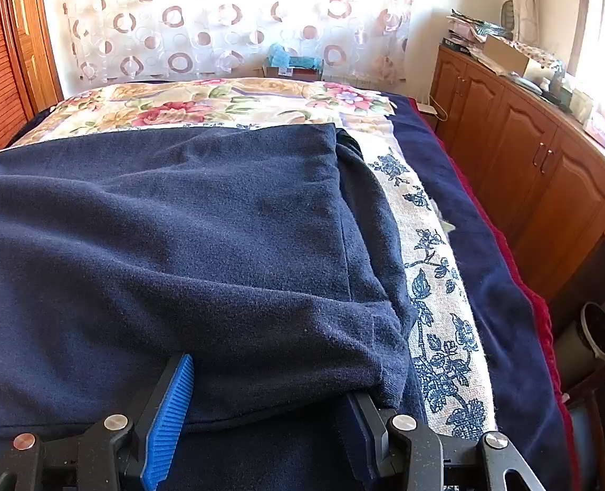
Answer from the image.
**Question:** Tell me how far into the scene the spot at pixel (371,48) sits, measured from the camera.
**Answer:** About 1.62 metres.

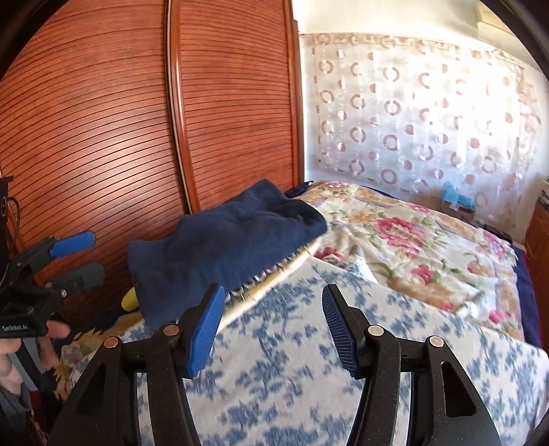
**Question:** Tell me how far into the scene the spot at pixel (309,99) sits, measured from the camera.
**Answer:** About 1.88 metres.

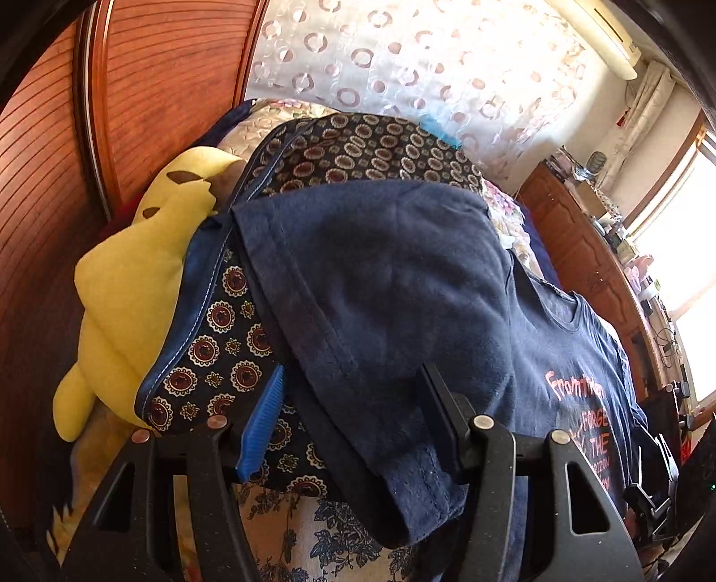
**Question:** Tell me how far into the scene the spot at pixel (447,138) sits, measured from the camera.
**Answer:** About 1.55 metres.

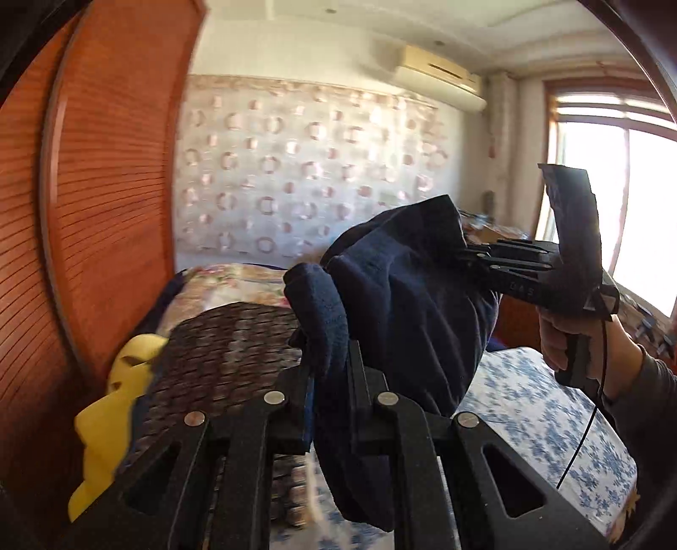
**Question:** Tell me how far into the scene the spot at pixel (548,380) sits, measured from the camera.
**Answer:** About 0.38 metres.

